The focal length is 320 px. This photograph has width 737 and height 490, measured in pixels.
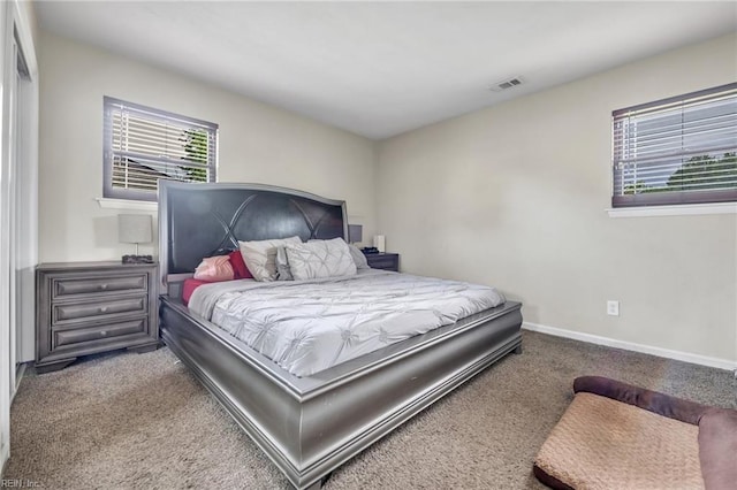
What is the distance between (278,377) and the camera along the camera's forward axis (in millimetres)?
1305

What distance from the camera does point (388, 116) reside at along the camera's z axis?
4133mm

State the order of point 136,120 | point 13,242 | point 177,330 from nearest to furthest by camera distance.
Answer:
1. point 13,242
2. point 177,330
3. point 136,120

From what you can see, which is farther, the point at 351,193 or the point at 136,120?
the point at 351,193

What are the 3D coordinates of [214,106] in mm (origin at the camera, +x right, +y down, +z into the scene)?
(-1649, -1488, 3379)

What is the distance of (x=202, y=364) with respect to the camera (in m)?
1.98

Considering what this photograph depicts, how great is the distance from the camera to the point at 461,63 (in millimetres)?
2846

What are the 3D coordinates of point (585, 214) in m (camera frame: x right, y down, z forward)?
(2.12, -0.30, 3.07)

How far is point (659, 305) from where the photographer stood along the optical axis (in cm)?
270

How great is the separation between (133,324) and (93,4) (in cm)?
236

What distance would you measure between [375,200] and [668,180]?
3472mm

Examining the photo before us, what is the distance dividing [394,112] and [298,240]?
2.06 meters

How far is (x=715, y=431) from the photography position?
1406 millimetres

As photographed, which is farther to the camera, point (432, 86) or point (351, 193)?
point (351, 193)

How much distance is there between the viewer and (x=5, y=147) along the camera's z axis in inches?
57.1

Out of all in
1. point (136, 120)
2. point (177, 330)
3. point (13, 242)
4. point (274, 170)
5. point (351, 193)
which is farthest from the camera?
point (351, 193)

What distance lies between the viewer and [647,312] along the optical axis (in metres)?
2.75

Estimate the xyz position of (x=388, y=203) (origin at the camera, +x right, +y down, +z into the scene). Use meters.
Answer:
(0.32, -0.66, 4.97)

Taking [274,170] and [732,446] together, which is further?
[274,170]

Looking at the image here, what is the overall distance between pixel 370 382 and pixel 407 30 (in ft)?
8.13

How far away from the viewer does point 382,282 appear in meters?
2.84

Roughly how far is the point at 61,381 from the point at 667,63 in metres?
5.22

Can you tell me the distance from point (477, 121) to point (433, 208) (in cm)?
121
